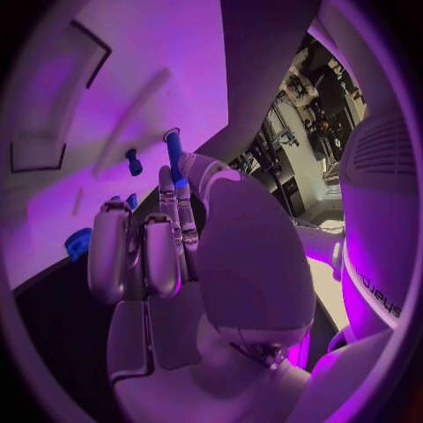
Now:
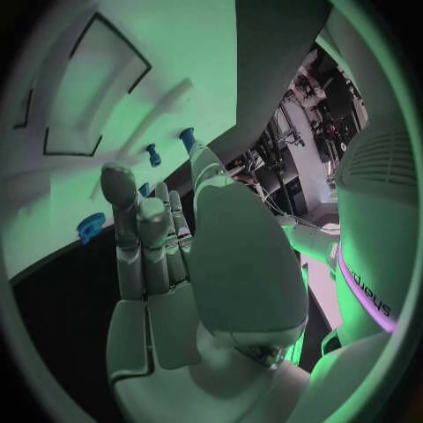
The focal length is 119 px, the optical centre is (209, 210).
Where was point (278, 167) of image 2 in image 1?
[275, 168]
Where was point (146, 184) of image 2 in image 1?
[133, 195]
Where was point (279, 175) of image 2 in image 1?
[276, 176]
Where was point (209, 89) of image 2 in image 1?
[194, 81]
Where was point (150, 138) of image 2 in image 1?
[128, 143]
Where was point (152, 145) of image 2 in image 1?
[132, 151]
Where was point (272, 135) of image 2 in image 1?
[267, 136]
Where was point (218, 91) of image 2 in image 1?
[205, 83]
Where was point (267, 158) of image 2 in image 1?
[262, 159]
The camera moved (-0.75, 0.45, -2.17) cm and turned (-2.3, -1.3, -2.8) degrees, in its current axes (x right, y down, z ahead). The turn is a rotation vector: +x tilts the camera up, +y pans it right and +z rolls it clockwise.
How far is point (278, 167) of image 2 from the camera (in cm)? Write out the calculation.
Match in image 1: (275, 168)
Lens distortion: too large to triangulate
Estimated depth ~ 55.2 cm
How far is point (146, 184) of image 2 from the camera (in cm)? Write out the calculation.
Match in image 1: (133, 195)
Lens distortion: too large to triangulate
Estimated depth ~ 20.7 cm
